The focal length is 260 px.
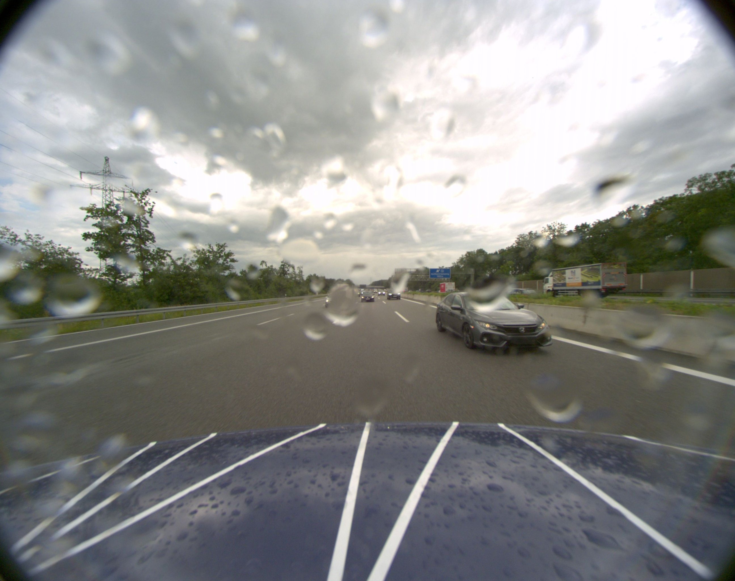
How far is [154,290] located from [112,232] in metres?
6.11

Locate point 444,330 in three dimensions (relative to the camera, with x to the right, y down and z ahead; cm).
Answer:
(255, 124, 872)

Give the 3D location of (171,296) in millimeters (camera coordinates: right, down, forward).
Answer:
(-19731, 321, 25732)

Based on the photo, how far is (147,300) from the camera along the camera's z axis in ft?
76.4

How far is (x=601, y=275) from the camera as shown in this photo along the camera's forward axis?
1093 inches

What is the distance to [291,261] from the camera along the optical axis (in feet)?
224

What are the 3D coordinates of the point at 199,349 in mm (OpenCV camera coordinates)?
(-5178, 1717, 7896)

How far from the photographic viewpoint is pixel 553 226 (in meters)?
55.9

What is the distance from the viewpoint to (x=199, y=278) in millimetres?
28955

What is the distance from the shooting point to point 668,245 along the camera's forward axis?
112ft

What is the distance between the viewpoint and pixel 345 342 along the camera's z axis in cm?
831

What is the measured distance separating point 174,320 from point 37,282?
17.8 meters

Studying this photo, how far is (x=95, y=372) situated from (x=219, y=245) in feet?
127

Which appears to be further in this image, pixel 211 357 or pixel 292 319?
pixel 292 319

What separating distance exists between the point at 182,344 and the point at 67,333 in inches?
343

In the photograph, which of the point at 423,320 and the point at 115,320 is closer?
the point at 423,320

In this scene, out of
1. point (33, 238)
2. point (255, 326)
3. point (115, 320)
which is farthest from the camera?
point (33, 238)

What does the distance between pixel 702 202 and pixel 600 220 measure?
1554 inches

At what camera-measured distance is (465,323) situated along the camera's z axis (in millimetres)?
8679

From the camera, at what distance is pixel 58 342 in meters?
9.75

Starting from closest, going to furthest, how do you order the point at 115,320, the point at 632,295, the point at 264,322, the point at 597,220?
the point at 264,322
the point at 115,320
the point at 632,295
the point at 597,220

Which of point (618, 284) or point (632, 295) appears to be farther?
point (632, 295)

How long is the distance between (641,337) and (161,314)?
89.5 ft
